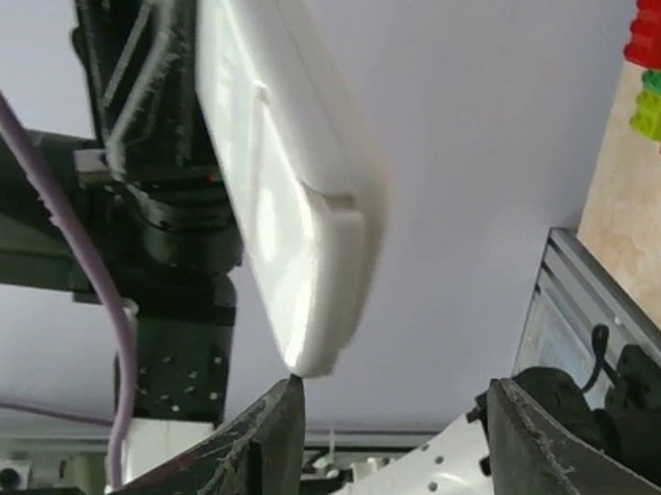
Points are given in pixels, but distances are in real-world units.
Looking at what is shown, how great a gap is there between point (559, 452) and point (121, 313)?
0.261 meters

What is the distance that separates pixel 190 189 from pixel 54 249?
11.1cm

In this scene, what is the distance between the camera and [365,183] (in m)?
0.111

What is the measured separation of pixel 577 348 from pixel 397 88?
0.308m

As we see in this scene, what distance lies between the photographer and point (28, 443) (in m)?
0.771

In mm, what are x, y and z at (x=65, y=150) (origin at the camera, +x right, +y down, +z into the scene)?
(-113, -41, 306)

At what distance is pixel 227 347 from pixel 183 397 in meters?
0.037

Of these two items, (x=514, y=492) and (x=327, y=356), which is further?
(x=327, y=356)

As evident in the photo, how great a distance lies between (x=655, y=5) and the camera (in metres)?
0.420

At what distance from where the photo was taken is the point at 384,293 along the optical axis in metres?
0.738

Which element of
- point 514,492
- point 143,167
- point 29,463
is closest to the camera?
point 514,492

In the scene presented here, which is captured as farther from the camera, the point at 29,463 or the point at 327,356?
the point at 29,463

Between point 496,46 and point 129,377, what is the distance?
46.5 centimetres

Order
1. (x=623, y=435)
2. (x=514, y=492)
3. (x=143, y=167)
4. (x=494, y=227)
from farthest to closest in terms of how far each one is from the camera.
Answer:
(x=494, y=227) > (x=623, y=435) > (x=143, y=167) > (x=514, y=492)

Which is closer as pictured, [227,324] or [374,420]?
[227,324]

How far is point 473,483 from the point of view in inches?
16.62

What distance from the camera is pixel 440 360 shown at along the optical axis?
2.569 feet

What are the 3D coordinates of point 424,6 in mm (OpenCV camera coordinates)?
(86, -217, 611)

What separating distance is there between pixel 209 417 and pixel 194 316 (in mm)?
66

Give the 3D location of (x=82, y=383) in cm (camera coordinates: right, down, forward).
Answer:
(-27.4, 15.4, 76.9)

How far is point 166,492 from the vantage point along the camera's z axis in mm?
84

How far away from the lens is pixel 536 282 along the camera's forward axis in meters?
0.742

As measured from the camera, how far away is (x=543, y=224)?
711 millimetres
